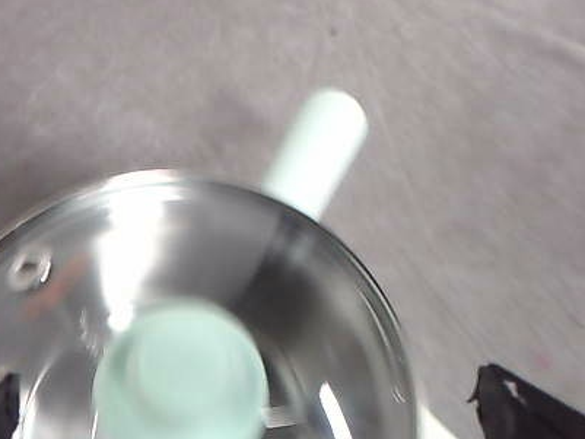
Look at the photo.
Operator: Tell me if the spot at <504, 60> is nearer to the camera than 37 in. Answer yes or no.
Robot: yes
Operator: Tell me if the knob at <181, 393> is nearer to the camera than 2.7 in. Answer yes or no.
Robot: no
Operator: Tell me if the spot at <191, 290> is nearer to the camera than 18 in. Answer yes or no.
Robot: yes
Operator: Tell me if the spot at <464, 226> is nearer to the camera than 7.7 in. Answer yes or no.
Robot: no
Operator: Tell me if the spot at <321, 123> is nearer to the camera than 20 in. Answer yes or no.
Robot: yes
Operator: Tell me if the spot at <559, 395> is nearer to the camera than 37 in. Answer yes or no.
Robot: yes
